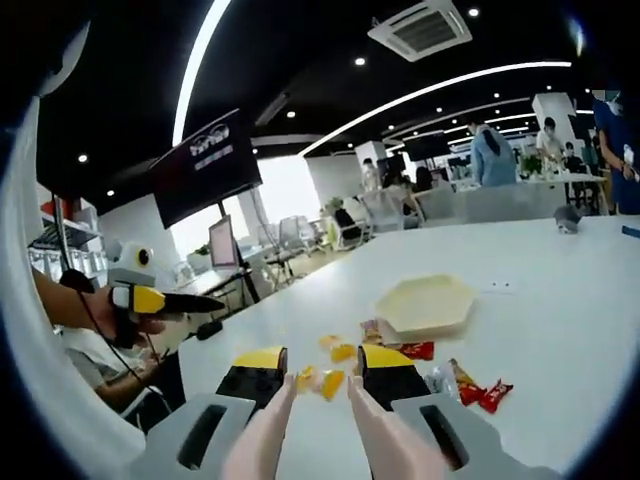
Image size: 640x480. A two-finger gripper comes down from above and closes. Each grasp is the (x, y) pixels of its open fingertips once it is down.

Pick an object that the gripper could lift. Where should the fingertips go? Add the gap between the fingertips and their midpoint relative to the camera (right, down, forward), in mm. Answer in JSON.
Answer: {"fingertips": [[325, 353], [350, 338]], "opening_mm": 56, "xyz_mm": [26, 185, 368]}

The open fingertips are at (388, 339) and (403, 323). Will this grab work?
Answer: Yes

